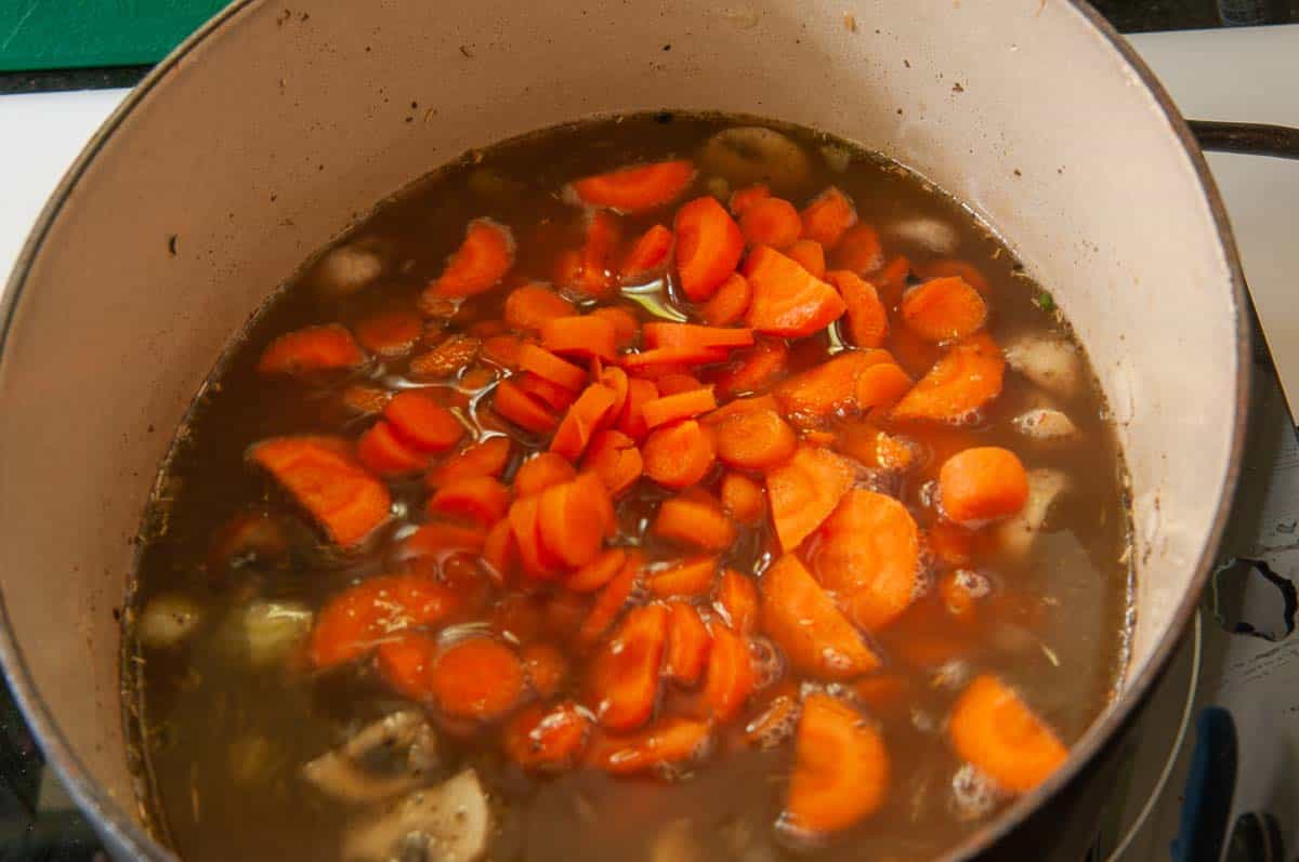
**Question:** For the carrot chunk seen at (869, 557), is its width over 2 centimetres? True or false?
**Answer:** true

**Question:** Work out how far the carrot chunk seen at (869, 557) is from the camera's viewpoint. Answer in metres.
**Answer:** About 0.418 metres from the camera.

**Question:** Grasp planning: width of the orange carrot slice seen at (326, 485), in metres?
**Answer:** I'd put it at 0.018 metres.

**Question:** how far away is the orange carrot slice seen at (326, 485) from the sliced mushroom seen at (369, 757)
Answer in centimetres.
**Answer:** 6.7 centimetres or so.

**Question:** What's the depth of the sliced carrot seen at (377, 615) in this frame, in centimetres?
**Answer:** 41.8 centimetres from the camera.

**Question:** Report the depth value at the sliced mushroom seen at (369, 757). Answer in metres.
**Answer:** Somewhere near 0.402 metres.

